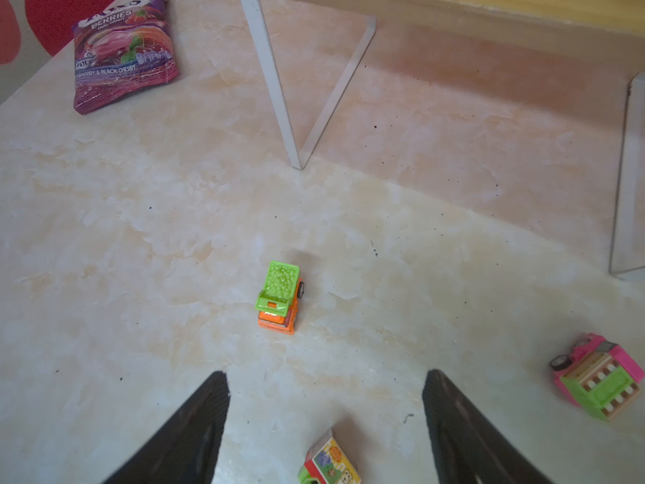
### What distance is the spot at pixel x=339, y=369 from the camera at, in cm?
Depth: 21.5 centimeters.

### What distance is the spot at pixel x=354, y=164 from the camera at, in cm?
Depth: 27.1 centimeters.

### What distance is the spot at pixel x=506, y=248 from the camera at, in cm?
Depth: 22.9 centimeters.

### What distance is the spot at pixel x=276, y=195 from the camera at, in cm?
Depth: 26.9 centimeters.

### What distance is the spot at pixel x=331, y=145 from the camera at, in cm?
Depth: 28.0 centimeters.

